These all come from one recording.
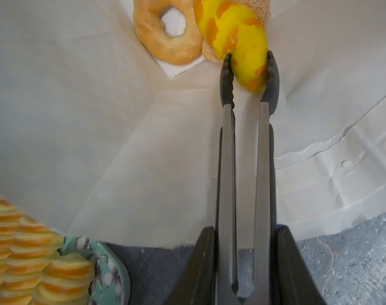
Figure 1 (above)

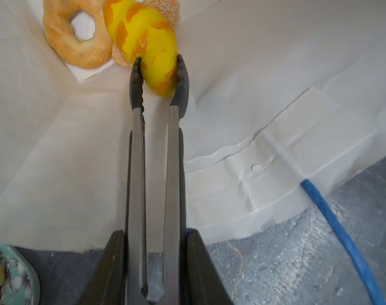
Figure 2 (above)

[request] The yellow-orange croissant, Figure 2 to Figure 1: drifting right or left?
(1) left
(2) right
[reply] (2)
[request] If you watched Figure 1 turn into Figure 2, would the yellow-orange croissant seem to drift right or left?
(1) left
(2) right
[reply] (1)
